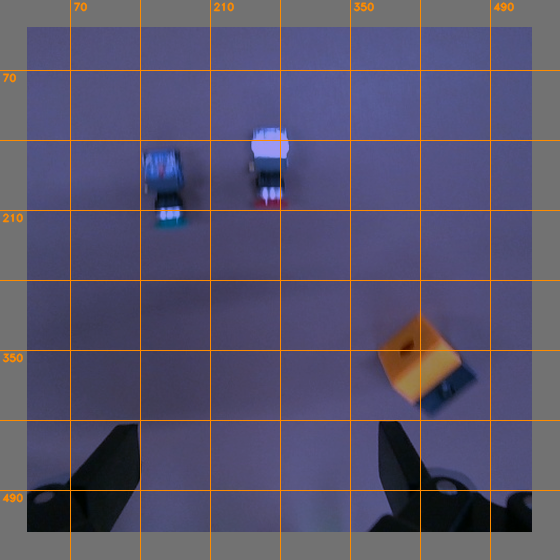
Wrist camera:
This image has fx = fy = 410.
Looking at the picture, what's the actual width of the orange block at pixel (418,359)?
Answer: about 9.5cm
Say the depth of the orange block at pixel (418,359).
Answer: about 43.1cm
